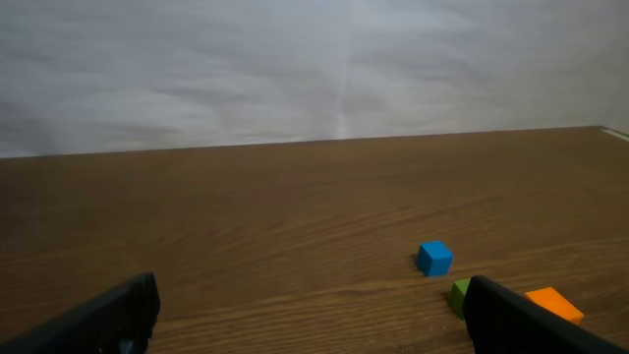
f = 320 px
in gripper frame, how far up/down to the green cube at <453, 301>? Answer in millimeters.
176 mm down.
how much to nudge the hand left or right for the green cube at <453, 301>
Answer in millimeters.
135 mm right.
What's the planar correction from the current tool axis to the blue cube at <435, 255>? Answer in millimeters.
127 mm right / 156 mm down.
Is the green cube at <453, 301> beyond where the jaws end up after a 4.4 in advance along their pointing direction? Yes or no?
Yes.
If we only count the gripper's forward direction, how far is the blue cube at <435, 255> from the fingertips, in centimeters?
21.0 cm.
